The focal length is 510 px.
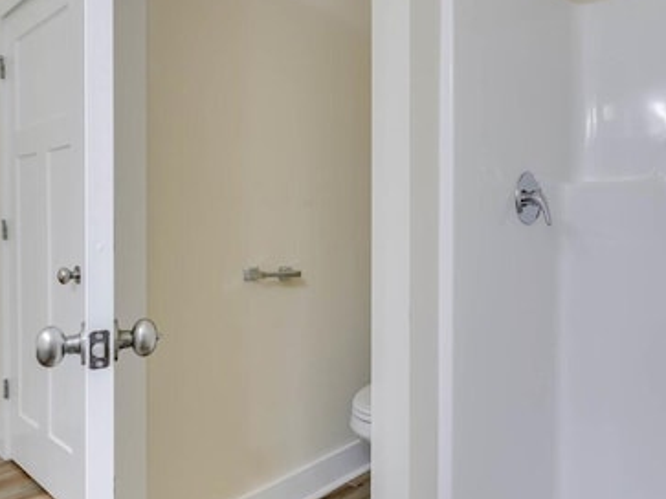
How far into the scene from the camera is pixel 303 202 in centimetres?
198

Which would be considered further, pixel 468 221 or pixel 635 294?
pixel 635 294

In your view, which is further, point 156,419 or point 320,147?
point 320,147

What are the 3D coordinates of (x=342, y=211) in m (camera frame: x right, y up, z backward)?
(0.06, 0.16, -2.12)

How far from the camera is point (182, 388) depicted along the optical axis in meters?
1.67

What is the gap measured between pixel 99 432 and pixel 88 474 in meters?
0.08

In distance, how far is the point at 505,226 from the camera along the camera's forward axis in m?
1.41

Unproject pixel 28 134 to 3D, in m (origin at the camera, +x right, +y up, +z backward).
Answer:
(-0.73, 0.29, -1.44)

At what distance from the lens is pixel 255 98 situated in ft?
5.95

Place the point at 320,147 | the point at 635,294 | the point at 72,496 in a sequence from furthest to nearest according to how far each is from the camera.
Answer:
1. the point at 320,147
2. the point at 635,294
3. the point at 72,496

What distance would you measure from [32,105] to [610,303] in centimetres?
174

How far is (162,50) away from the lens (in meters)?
1.60

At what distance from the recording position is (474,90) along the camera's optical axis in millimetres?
1287

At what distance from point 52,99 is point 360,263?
4.07ft

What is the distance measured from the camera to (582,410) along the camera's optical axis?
159 cm

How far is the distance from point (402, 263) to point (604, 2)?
4.17ft

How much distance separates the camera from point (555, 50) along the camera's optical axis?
1574mm

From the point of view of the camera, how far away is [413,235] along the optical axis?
117 cm

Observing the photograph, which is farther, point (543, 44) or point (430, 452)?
point (543, 44)

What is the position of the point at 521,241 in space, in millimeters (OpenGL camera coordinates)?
(581, 26, -1468)

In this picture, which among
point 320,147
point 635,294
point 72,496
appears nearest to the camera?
point 72,496

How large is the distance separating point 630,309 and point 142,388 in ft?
4.97

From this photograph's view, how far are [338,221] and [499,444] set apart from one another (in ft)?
3.55
